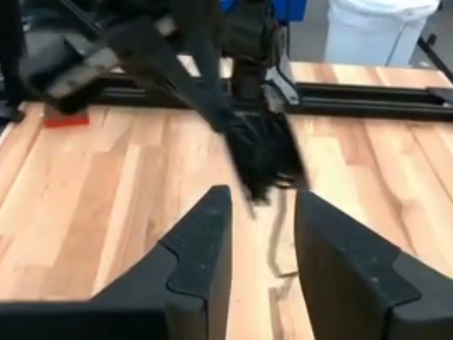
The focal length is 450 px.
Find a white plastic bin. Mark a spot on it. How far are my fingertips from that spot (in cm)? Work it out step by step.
Where the fingertips would meet: at (266, 207), depth ~ 10.9 cm
White plastic bin: at (382, 2), depth ~ 167.5 cm
Forward = object depth - fingertip depth = 167.5 - 10.9 = 156.6 cm
Right of the fingertips ~ 58.7 cm
Down from the fingertips ~ -49.8 cm
Straight-line distance = sqrt(forward**2 + right**2 + down**2) = sqrt(156.6**2 + 58.7**2 + (-49.8)**2) = 174.5 cm
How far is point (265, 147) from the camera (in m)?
0.228
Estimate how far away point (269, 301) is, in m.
0.455
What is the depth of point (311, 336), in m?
0.428
